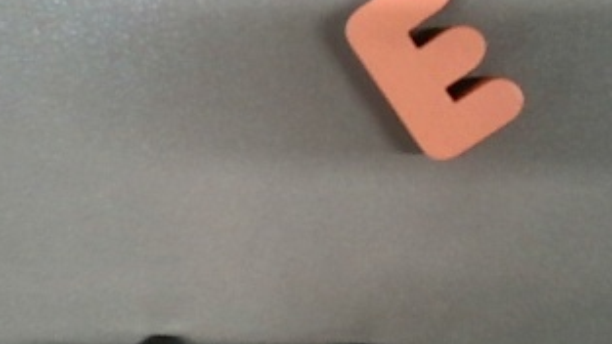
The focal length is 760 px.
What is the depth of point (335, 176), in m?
0.145
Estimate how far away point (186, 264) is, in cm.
14.9
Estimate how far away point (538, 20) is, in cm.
13.9
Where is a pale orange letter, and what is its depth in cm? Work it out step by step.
Pixel: (409, 71)
Endpoints: (386, 96), (480, 33)
Apparent size = √((480 − 386)² + (96 − 33)²) = 113 px
True size ≈ 2.0 cm
Depth = focal length × true size / apparent size = 760 × 2.0 / 113 = 13.5 cm
